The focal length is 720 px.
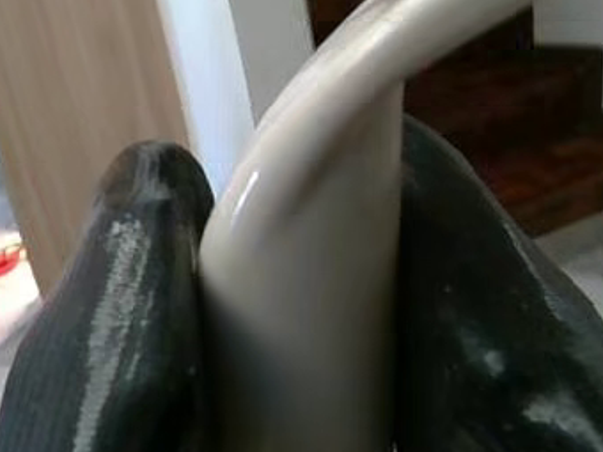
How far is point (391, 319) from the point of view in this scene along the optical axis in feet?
0.23

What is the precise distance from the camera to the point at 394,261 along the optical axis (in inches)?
2.70

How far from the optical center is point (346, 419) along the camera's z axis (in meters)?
0.07

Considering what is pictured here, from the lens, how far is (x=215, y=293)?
2.66 inches

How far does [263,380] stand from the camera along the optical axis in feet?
0.23

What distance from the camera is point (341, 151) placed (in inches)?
2.37

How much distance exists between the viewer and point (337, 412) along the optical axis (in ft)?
0.23

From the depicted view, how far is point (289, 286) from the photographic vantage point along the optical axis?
65 mm

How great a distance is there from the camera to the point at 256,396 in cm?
7.1
